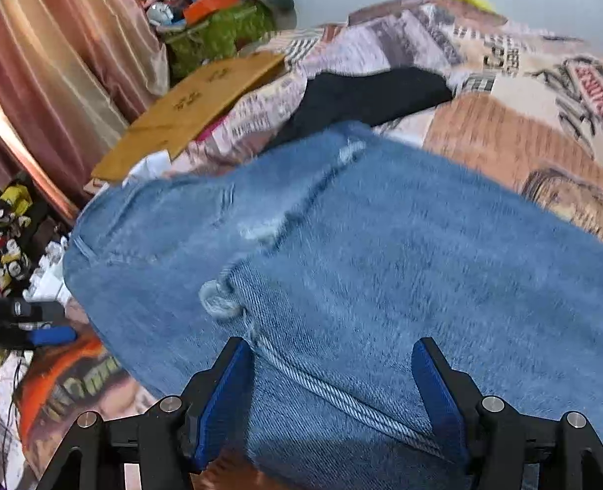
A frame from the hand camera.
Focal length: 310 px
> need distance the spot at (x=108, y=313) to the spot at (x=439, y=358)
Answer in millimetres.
197 mm
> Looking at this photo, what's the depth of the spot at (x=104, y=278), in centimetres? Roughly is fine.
22 cm
